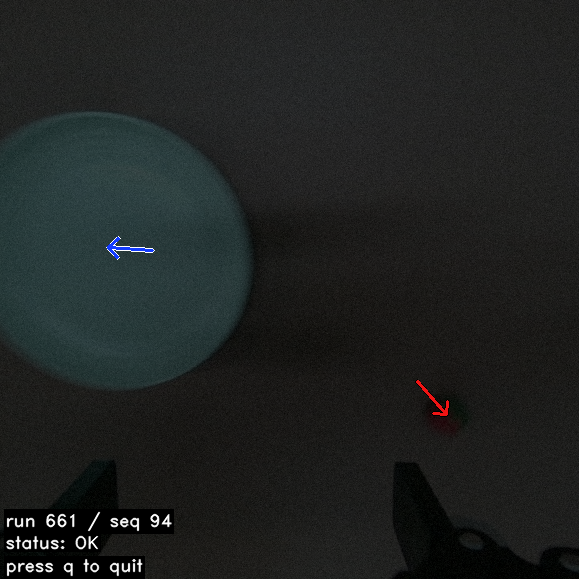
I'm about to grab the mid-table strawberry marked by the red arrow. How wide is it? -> 3.6cm
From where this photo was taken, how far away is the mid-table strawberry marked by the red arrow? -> 37.6cm
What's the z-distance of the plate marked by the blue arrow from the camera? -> 34.3cm
